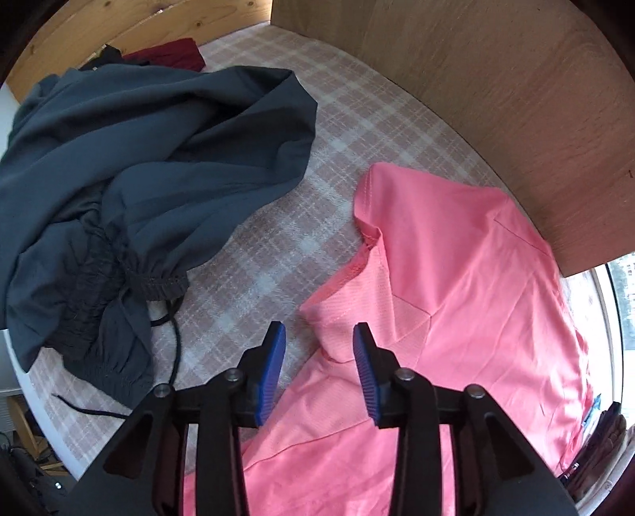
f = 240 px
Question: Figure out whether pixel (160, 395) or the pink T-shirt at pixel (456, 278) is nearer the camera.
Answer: Pixel (160, 395) is closest.

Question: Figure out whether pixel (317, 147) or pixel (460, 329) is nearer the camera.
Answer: Pixel (460, 329) is closest.

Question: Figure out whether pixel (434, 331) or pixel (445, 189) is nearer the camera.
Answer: Pixel (434, 331) is closest.

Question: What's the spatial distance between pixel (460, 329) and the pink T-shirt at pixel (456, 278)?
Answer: ~3.8 cm

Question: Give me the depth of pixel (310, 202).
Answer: I'd estimate 16.3 cm.

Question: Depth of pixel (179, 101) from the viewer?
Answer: It's 12.6 cm away.

